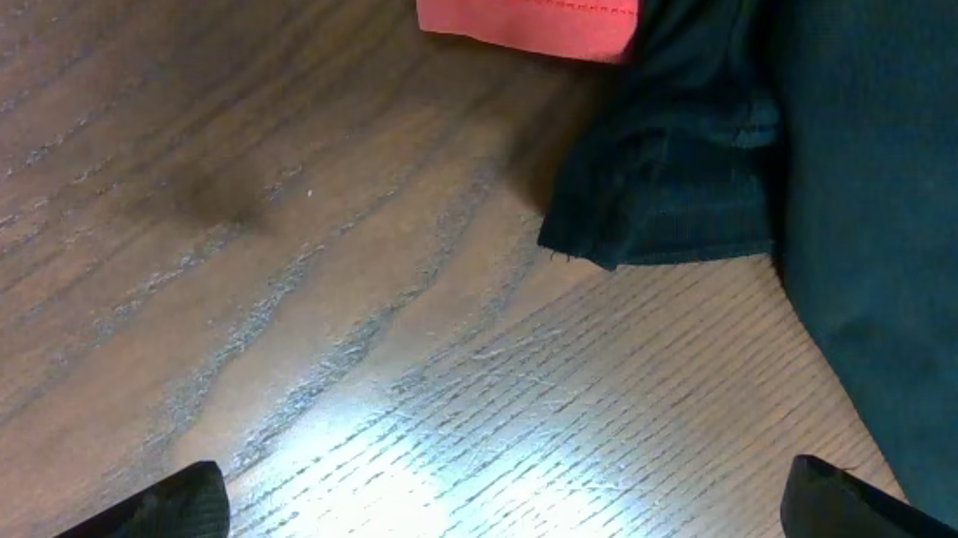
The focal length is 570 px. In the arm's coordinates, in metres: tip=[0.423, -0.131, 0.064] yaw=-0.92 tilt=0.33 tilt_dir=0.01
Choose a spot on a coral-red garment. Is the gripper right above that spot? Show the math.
Coral-red garment: pixel (558, 21)
Going straight down, the gripper lands at: (450, 374)
Error right in the image ≈ 0.026 m
Error up in the image ≈ 0.096 m
Image right, in the arm's axes = (cos(yaw), sin(yaw)) = (cos(-0.92), sin(-0.92)) = (0.606, -0.796)
Image up, in the arm's axes = (-sin(yaw), cos(yaw)) = (0.796, 0.606)
Move = error right × image right + error up × image up = 0.026 × (0.606, -0.796) + 0.096 × (0.796, 0.606) = (0.092, 0.037) m
Goal = tip + move = (0.423, -0.131) + (0.092, 0.037) = (0.515, -0.094) m
Length of the move = √(0.092² + 0.037²) = 0.099 m
Lined up (within 0.02 m)? 0.099 ≥ 0.02, so no
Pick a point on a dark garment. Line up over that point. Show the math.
Dark garment: pixel (917, 68)
Going straight down, the gripper lands at: (450, 374)
Error right in the image ≈ 0.117 m
Error up in the image ≈ 0.086 m
Image right, in the arm's axes = (cos(yaw), sin(yaw)) = (cos(-0.92), sin(-0.92)) = (0.606, -0.796)
Image up, in the arm's axes = (-sin(yaw), cos(yaw)) = (0.796, 0.606)
Move = error right × image right + error up × image up = 0.117 × (0.606, -0.796) + 0.086 × (0.796, 0.606) = (0.139, -0.041) m
Goal = tip + move = (0.423, -0.131) + (0.139, -0.041) = (0.562, -0.172) m
Length of the move = √(0.139² + (-0.041)²) = 0.145 m
Lined up before moving (within 0.02 m)? 0.145 ≥ 0.02, so no
